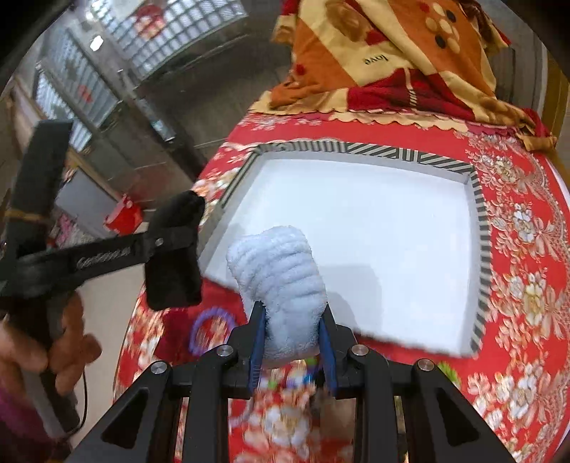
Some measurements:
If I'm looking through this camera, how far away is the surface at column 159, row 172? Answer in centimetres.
Estimated at 122.9 cm.
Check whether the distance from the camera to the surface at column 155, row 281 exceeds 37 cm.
No
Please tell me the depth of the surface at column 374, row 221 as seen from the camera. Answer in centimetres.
It's roughly 23.7 cm from the lens.
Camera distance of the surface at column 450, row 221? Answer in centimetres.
I'd estimate 20.3 cm.
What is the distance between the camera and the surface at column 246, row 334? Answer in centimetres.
Looks like 9.0 cm.
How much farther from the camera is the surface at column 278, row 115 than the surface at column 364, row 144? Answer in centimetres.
By about 18.9 cm.
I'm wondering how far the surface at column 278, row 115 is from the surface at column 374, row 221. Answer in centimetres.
Roughly 37.2 cm in a straight line.
